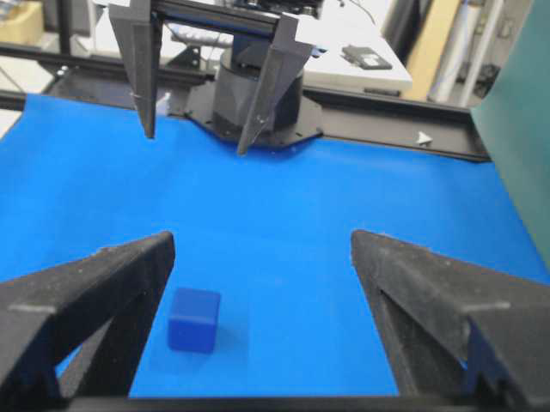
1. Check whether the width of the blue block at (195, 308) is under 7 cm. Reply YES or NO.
YES
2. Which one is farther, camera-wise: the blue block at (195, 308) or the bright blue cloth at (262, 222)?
bright blue cloth
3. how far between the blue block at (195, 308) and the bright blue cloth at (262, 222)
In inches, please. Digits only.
8.0
